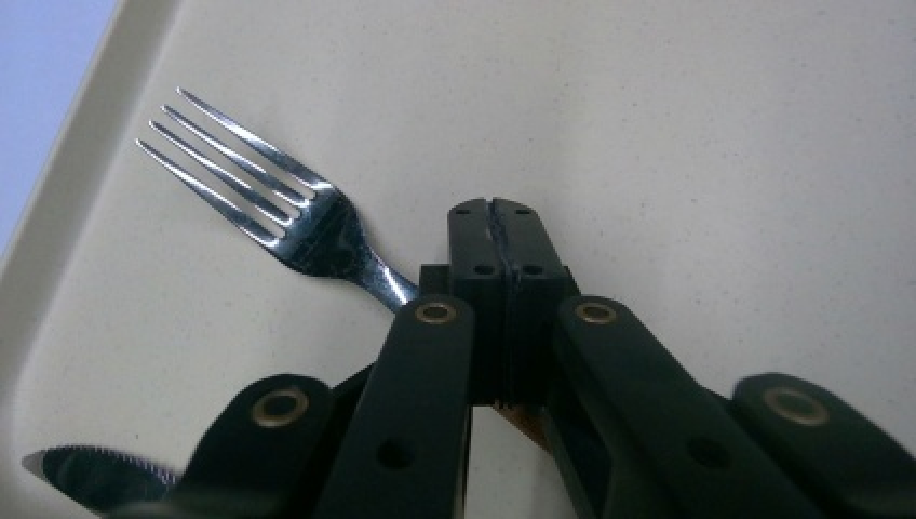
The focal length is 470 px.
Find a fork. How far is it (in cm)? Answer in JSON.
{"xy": [316, 243], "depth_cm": 11.8}
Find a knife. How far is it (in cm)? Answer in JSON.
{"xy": [106, 478], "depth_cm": 11.3}
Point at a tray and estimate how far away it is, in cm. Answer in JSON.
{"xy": [694, 128], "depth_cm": 10.6}
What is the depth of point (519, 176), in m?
0.11
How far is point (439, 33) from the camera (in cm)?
12.6
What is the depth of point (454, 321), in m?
0.07
